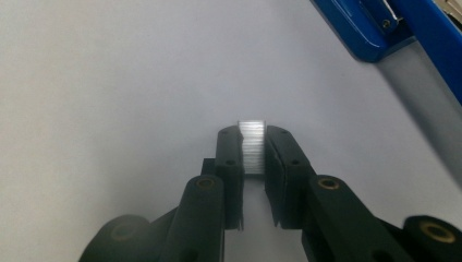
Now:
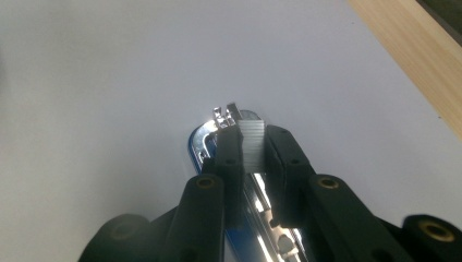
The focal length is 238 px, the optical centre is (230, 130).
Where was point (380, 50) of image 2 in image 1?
out of view
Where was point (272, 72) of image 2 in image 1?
out of view
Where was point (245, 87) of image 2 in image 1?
out of view
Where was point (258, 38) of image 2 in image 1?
out of view
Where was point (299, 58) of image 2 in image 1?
out of view
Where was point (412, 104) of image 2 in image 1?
out of view
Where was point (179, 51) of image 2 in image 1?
out of view
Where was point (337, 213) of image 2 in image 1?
on the gripper
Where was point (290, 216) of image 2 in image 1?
on the gripper
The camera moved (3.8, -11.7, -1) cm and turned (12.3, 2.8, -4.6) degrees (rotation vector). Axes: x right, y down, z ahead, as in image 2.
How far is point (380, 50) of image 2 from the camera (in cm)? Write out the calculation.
In image 1: out of view, so can't triangulate
Estimated depth ≈ 21.2 cm
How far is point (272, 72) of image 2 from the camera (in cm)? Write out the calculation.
In image 1: out of view, so can't triangulate
Estimated depth ≈ 20.0 cm
